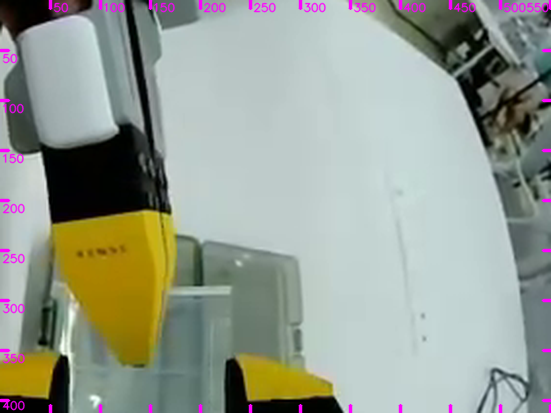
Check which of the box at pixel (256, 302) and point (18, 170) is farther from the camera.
the box at pixel (256, 302)
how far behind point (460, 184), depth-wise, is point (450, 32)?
around 292.6 cm
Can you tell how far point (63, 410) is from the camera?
around 7.9 cm
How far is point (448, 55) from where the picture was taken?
around 396.4 cm
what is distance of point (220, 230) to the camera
around 39.5 cm
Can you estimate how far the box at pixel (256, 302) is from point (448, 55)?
around 440.5 cm
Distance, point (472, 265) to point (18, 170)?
around 79.2 cm
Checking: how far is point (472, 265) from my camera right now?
around 76.4 cm
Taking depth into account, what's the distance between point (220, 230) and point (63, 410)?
around 31.8 cm
